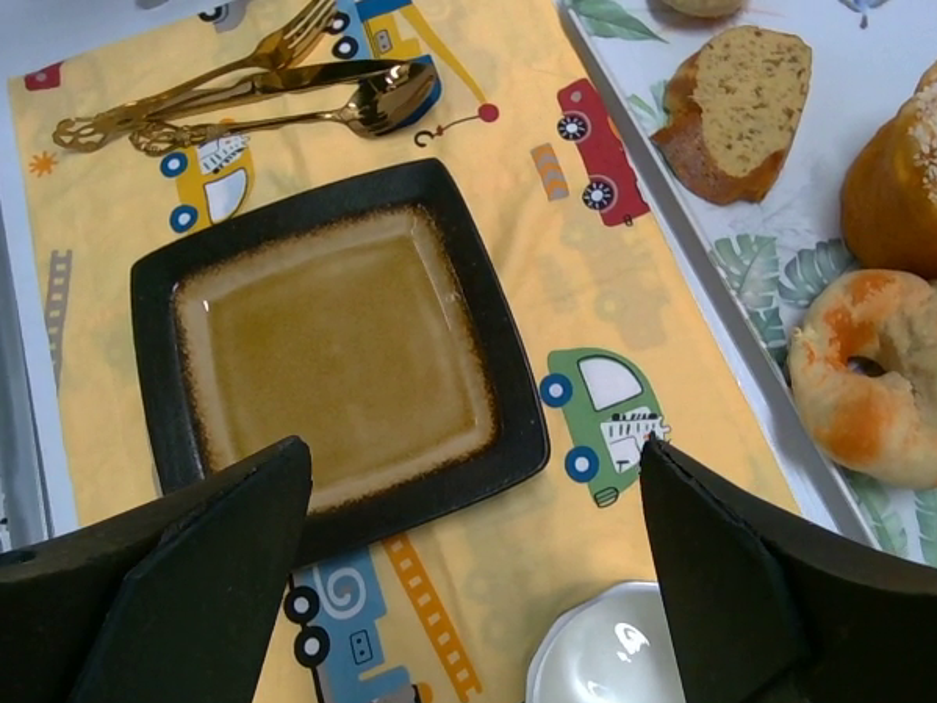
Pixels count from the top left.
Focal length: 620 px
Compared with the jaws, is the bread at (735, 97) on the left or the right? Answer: right
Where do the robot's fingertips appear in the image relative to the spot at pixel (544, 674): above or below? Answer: Above.
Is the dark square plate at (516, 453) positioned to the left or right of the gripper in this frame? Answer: right
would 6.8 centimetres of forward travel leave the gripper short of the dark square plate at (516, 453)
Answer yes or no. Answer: Yes.
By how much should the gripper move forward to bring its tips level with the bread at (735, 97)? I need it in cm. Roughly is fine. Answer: 27
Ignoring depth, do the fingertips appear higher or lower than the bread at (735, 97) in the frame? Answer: Lower.
